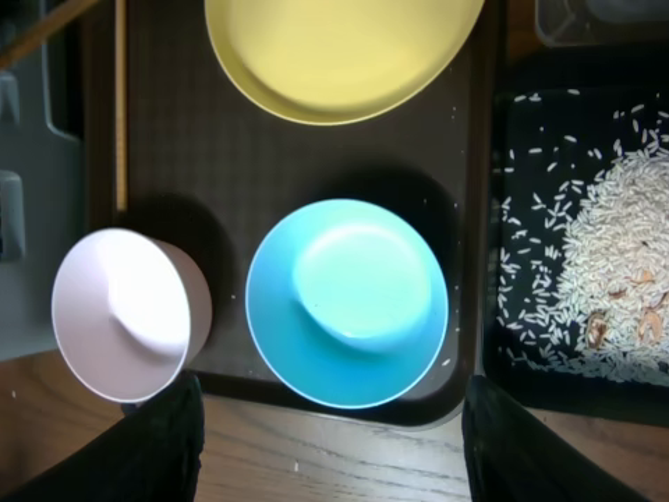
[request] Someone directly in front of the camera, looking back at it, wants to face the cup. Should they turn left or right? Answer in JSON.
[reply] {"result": "right"}
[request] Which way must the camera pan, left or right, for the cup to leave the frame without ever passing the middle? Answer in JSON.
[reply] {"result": "right"}
